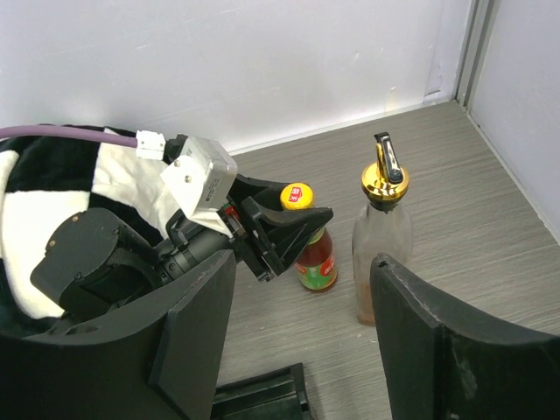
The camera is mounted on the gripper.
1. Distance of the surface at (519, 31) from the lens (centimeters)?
Roughly 51.5 cm from the viewpoint.
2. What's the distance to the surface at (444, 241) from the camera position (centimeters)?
51.7 cm or so.
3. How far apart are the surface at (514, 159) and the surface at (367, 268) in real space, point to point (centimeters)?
I'd say 41.4 cm.
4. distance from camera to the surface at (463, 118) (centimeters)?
Approximately 64.8 cm.
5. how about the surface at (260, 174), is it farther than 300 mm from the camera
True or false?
true
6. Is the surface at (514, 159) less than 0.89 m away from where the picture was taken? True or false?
true
